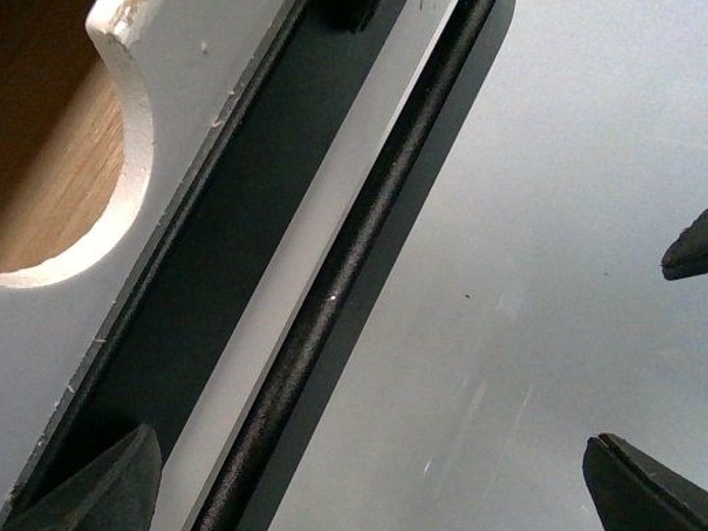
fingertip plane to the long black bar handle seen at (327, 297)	1.3 cm
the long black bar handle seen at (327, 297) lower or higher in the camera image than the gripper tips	Higher
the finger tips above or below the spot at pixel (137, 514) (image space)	Above
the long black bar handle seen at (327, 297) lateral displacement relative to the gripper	0.6 cm to the left
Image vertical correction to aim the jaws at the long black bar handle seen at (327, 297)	Up
